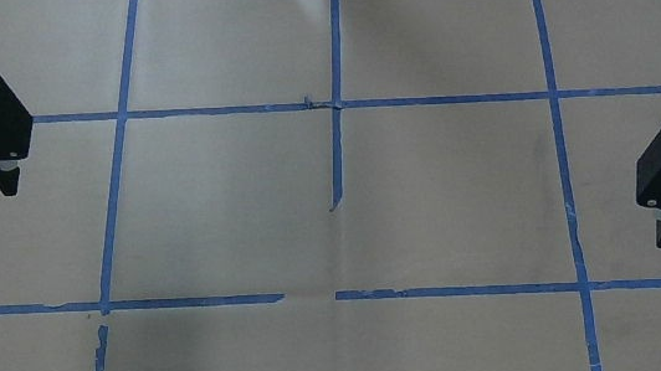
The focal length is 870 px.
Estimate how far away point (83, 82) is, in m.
1.018
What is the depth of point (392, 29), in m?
1.028
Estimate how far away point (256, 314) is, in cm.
87.7
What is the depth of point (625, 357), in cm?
83.7
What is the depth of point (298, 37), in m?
1.031
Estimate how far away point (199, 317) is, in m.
0.882
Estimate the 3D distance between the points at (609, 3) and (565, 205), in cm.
28.8
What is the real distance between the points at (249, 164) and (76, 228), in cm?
19.9
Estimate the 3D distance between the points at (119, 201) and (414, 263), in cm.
32.7
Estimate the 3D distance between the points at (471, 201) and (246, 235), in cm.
24.0
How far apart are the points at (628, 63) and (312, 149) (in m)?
0.374
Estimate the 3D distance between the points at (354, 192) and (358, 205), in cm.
1.9
